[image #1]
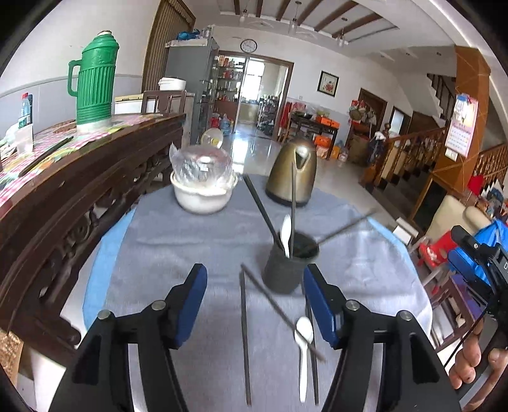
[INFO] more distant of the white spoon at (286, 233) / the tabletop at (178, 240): The tabletop
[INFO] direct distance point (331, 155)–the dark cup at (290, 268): 432.7 cm
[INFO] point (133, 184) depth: 47.8 cm
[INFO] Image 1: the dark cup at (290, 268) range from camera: 29.2 cm
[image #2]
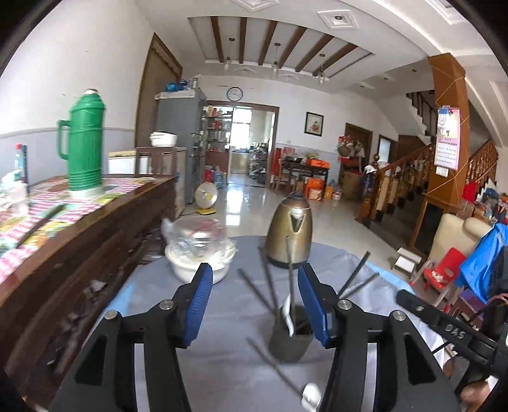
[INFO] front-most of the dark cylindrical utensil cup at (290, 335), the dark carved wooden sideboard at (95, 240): The dark cylindrical utensil cup
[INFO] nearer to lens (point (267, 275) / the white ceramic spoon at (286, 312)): The white ceramic spoon at (286, 312)
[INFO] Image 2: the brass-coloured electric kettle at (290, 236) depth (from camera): 55.6 cm
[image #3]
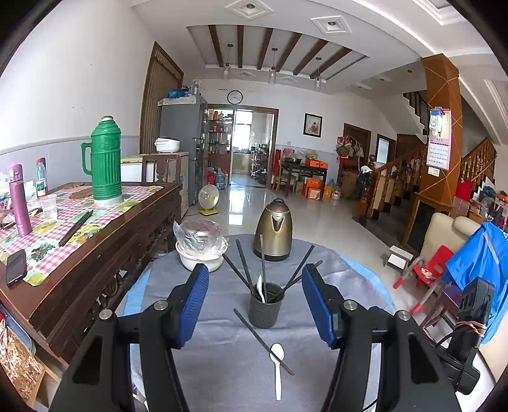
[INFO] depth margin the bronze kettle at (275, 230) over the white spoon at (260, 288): 25.6 cm
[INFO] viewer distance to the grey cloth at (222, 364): 32.1 cm
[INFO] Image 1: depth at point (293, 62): 326.5 cm
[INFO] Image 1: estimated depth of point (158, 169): 64.7 cm
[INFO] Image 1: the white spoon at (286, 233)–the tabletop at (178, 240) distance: 22.9 cm
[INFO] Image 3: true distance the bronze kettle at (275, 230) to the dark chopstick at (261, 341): 40.1 cm
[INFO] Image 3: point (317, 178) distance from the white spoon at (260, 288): 417.6 cm
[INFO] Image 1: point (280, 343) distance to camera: 25.3 cm
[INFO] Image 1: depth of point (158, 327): 6.1 cm
